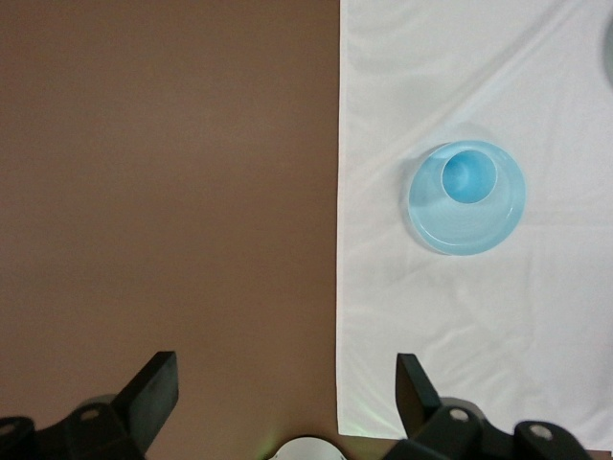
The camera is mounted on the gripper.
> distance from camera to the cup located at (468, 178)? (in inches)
22.8 in
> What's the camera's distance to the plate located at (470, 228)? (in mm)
606 mm
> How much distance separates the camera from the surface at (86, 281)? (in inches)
26.1 in
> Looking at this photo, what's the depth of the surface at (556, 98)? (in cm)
56.5 cm
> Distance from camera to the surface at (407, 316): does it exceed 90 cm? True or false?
false
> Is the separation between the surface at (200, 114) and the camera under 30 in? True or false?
true
